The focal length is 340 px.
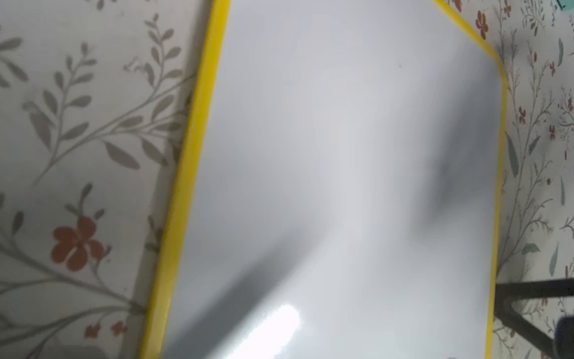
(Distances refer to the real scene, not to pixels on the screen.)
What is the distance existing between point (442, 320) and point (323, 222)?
0.336 feet

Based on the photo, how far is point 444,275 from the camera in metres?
0.190

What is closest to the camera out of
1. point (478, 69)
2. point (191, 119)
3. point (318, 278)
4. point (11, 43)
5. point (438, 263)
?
point (11, 43)

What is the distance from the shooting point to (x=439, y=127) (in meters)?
0.193

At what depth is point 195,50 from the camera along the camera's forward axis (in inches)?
4.43

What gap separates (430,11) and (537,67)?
16.2cm

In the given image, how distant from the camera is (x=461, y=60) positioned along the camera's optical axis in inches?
8.28

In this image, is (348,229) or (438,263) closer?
(348,229)

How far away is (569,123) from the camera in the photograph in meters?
0.330

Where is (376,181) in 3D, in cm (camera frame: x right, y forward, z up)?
(4.1, 15.8, -0.1)

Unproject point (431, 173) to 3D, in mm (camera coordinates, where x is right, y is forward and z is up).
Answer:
(79, 186, 3)

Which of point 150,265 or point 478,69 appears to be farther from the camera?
point 478,69

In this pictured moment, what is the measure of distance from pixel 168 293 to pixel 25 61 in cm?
7.0

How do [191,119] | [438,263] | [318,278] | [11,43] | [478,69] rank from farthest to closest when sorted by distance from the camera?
[478,69] > [438,263] > [318,278] > [191,119] > [11,43]

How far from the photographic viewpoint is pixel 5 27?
84 mm

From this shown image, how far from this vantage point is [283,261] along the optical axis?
127 mm

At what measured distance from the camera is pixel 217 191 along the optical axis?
11.3 cm

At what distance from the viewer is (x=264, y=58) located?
0.126 m

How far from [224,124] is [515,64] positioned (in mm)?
255

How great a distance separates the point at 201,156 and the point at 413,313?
0.131 metres

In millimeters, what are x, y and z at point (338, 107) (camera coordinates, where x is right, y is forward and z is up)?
(22, 146, 29)

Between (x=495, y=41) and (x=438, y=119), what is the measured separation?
0.333ft
